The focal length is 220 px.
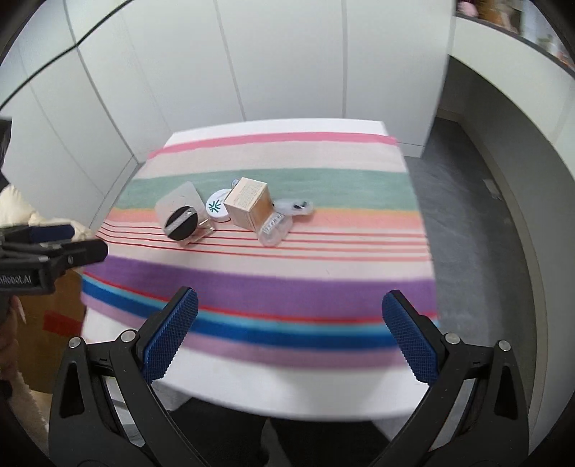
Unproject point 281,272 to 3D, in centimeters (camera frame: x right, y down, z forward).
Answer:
(-0.9, 5.7, 27.4)

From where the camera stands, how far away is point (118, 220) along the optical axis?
1.188 ft

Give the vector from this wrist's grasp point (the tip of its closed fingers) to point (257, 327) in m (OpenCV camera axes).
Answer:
(-0.037, 0.081, 0.110)

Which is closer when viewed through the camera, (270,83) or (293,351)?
(293,351)

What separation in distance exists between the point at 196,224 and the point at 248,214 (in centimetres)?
8.0

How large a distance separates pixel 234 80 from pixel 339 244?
0.879m

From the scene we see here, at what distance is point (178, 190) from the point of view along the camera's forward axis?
1.127 ft

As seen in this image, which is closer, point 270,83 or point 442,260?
point 442,260

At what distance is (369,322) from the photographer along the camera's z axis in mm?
227

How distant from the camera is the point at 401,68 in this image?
24.53 inches

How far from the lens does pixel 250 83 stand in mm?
798

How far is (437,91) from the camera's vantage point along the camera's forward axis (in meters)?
0.655

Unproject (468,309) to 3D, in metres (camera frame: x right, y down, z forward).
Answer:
(0.665, 0.303, 0.569)

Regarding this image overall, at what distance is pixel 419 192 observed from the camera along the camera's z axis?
0.868 m

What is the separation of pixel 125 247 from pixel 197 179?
190mm

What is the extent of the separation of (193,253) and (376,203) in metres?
0.282

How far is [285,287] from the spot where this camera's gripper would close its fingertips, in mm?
138

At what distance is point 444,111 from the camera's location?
117.2cm

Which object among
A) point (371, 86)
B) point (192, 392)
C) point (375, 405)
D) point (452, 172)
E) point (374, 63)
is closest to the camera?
point (375, 405)

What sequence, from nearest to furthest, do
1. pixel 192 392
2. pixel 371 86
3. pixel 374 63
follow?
pixel 192 392 < pixel 374 63 < pixel 371 86

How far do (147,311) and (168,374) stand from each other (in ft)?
0.318

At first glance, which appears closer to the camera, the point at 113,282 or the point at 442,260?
the point at 113,282

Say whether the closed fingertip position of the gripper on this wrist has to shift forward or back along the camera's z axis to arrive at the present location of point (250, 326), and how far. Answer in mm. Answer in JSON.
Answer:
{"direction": "forward", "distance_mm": 111}

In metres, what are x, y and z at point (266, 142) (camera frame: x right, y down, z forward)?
(-0.044, -0.171, 0.424)

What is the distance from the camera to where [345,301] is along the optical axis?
0.244 metres

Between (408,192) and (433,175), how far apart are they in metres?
0.818

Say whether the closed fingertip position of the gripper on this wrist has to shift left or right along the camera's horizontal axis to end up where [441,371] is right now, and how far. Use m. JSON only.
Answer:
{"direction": "right", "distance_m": 0.050}
